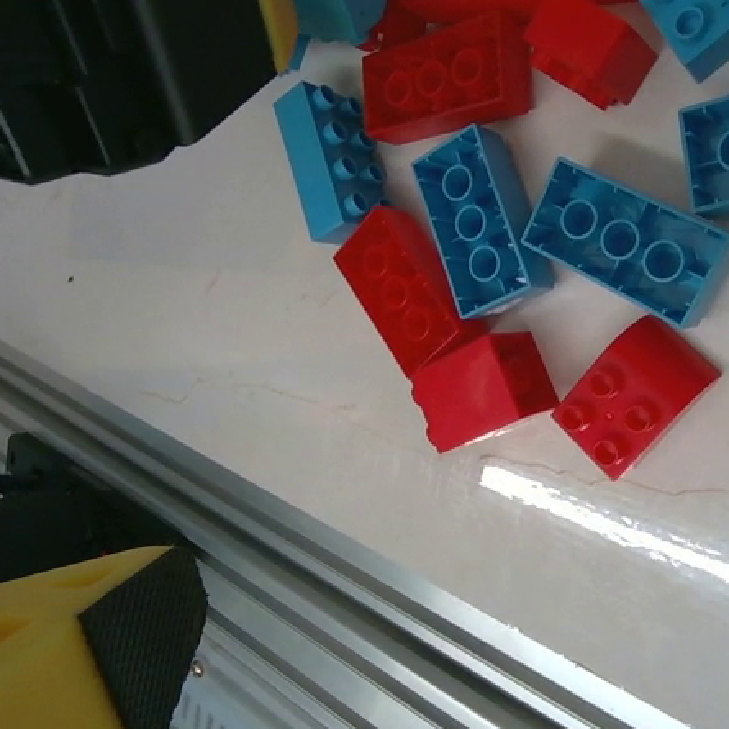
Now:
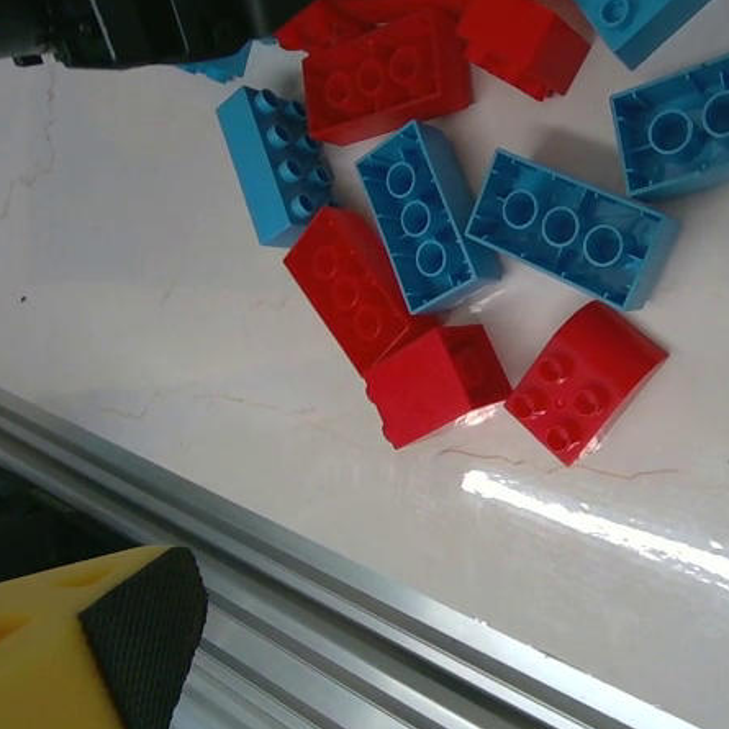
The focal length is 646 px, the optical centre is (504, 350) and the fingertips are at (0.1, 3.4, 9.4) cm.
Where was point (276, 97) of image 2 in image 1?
[333, 93]
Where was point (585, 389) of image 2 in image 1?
[637, 404]
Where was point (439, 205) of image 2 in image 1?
[495, 210]
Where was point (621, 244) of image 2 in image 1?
[682, 261]
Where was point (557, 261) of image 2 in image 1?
[614, 273]
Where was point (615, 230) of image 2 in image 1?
[676, 245]
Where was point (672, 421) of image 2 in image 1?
[722, 441]
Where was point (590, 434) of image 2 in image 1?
[639, 450]
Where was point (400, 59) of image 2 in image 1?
[462, 61]
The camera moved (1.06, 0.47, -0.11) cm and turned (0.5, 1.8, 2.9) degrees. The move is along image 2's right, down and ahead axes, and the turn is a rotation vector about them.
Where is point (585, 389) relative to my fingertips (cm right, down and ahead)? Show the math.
Match in image 1: (637, 404)
Lens distortion: small
With the camera's turn undone = (637, 404) rotated by (-0.5, -1.8, -2.9) degrees = (619, 403)
Shift in x = 619 - 585 = 34 px
Pixels from centre = 619 - 504 = 115 px
Depth = (focal length × move right - pixels from centre × move ahead) / shift = (646 × 1.06 - 115 × (-0.11)) / 34 = (684.76 - (-12.65)) / 34 = 697.41 / 34 = 20.5 cm
Right of the camera = (x - centre x) × depth / focal length = (585 - 504) × 20.5 / 646 = 2.6 cm
Down from the camera = (y - centre y) × depth / focal length = (389 - 350) × 20.5 / 646 = 1.2 cm
Offset = (right, down, depth) - fingertips = (2.6, 1.2, 20.5) - (0.1, 3.4, 9.4) = (2.5, -2.2, 11.1) cm
Between the fingers? no
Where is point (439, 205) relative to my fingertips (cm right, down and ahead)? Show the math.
Match in image 1: (495, 210)
Lens distortion: small
With the camera's turn undone = (495, 210) rotated by (-0.5, -1.8, -2.9) degrees = (468, 217)
Shift in x = 468 - 439 = 29 px
Pixels from centre = 468 - 504 = -36 px
Depth = (focal length × move right - pixels from centre × move ahead) / shift = (646 × 1.06 - (-36) × (-0.11)) / 29 = (684.76 - 3.96) / 29 = 680.8 / 29 = 23.5 cm
Right of the camera = (x - centre x) × depth / focal length = (439 - 504) × 23.5 / 646 = -2.4 cm
Down from the camera = (y - centre y) × depth / focal length = (205 - 350) × 23.5 / 646 = -5.3 cm
Offset = (right, down, depth) - fingertips = (-2.4, -5.3, 23.5) - (0.1, 3.4, 9.4) = (-2.5, -8.7, 14.1) cm
Between the fingers? no
